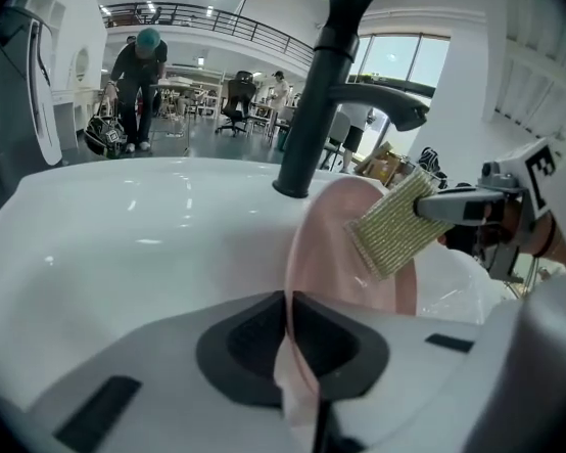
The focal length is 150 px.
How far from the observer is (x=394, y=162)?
8.626 feet

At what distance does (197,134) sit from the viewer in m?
2.094

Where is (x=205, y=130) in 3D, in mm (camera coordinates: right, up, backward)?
(-1483, 1807, -2452)

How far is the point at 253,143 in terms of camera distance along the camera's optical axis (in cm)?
242.0

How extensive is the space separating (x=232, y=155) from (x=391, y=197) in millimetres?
1850

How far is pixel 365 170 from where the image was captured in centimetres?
306.7

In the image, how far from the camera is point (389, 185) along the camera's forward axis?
275.5 centimetres

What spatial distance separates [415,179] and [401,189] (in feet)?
0.071

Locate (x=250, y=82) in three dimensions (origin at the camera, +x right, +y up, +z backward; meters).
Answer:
(-0.554, 2.373, -1.926)

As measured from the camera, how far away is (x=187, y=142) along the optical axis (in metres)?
1.645

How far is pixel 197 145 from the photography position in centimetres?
165.5

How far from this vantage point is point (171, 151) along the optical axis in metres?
1.327

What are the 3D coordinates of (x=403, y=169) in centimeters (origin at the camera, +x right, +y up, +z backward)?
(247.1, 115.3, -254.8)

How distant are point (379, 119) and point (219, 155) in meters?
4.340

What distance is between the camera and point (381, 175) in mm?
2675
